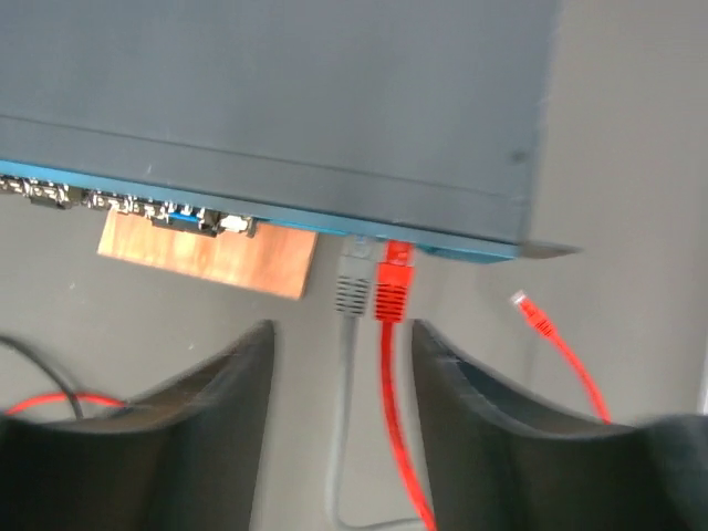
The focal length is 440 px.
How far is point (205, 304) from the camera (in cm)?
45.3
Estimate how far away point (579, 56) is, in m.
0.46
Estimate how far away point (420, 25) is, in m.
0.16
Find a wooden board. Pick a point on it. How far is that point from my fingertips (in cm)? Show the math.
Where the fingertips would meet: pixel (343, 328), depth ≈ 14.9 cm
Wooden board: pixel (269, 262), depth ≈ 44.5 cm
Forward = object depth − fingertip depth = 44.5 − 14.9 = 29.6 cm
Right of the fingertips ≈ -8.3 cm
Down from the fingertips ≈ -2.7 cm
Straight-line distance = √(forward² + right² + down²) = √(29.6² + (-8.3)² + (-2.7)²) = 30.9 cm
